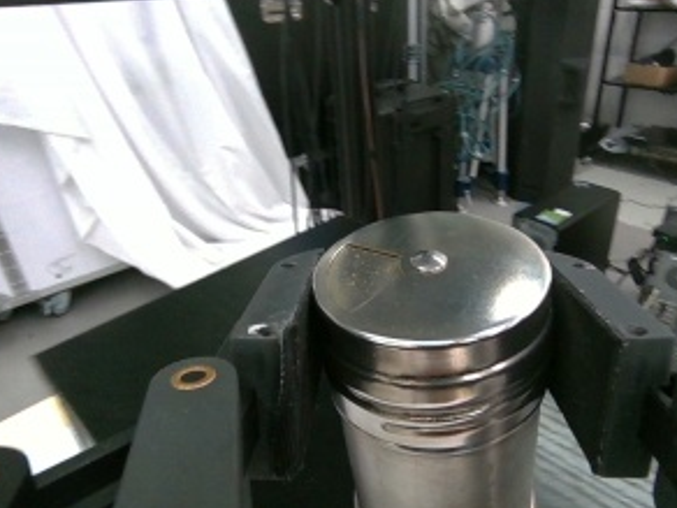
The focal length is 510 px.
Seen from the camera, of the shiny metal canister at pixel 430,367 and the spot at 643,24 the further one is the spot at 643,24.
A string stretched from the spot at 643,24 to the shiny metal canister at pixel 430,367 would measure 10.9 feet.
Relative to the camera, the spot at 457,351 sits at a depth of 0.2 feet.
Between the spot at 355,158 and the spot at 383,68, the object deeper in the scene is the spot at 383,68.
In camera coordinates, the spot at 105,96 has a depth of 5.3 feet.
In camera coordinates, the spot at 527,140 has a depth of 7.5 feet.
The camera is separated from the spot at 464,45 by 7.3 feet.
